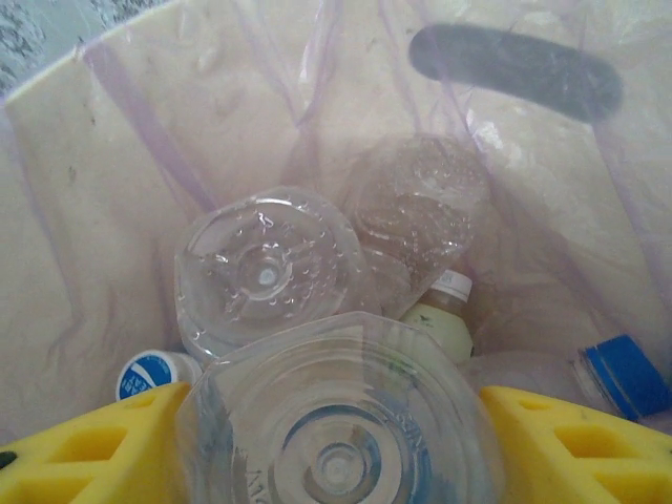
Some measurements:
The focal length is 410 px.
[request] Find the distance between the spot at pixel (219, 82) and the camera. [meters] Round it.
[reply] 0.18 meters from the camera.
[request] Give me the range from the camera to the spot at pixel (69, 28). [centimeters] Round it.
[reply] The camera is 30 centimeters from the spot at pixel (69, 28).
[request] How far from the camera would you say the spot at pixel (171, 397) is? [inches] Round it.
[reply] Approximately 3 inches.
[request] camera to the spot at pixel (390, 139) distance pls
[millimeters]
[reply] About 215 millimeters from the camera.
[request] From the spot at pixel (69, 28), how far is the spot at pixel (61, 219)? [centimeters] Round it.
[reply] I get 23 centimeters.
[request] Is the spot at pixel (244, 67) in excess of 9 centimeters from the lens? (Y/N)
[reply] Y.
